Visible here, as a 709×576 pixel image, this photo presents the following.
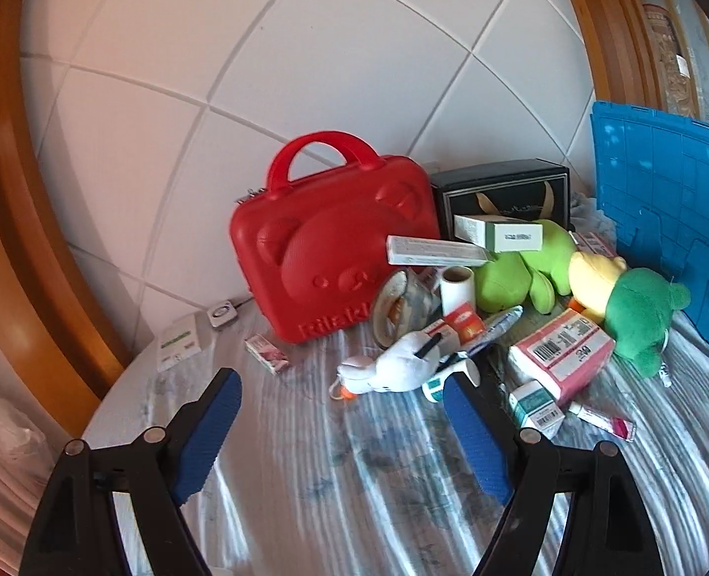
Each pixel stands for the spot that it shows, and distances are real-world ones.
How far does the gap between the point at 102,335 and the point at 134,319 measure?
108mm

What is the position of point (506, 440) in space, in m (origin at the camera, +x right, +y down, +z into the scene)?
(0.044, 0.043, 0.072)

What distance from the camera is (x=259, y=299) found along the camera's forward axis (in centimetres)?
41.5

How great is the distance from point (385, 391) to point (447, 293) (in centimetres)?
14.5

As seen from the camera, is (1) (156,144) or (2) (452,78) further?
(2) (452,78)

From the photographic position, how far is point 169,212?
0.54 meters

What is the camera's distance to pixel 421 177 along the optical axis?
39.5cm

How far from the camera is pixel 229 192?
561mm

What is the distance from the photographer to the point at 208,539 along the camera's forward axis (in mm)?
215

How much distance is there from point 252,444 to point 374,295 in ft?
0.85

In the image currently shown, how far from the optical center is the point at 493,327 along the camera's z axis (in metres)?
0.34

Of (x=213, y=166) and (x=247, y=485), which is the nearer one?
(x=247, y=485)

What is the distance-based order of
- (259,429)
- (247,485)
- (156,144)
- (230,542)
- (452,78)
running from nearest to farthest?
(230,542) < (247,485) < (259,429) < (156,144) < (452,78)

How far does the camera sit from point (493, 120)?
60.0cm

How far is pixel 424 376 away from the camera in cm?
30.4

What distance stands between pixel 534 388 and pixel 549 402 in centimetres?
2.4

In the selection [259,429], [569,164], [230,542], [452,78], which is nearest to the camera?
[230,542]

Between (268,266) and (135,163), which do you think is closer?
(268,266)

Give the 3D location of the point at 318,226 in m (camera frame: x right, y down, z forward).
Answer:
(-0.044, -0.077, 0.375)

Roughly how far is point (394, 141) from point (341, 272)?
1.172 feet

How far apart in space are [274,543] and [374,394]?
0.711 feet

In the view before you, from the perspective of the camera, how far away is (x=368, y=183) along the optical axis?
0.38 metres

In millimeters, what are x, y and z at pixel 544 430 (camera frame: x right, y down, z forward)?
(182, 133, 226)
